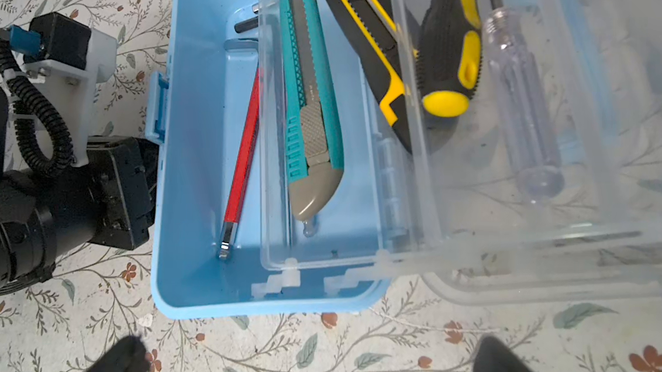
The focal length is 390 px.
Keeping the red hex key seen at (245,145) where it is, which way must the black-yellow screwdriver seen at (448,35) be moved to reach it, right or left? left
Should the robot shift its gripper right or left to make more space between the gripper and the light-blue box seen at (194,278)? right
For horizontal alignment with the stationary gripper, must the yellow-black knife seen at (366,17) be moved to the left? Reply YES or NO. YES
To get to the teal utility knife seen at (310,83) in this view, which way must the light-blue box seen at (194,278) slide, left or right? right
